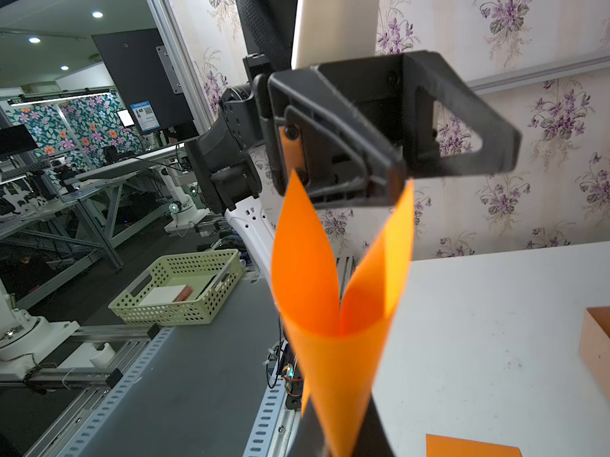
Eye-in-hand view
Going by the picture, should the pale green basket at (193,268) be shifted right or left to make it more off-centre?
Left.
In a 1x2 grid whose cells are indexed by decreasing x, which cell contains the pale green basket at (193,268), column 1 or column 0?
Column 1.
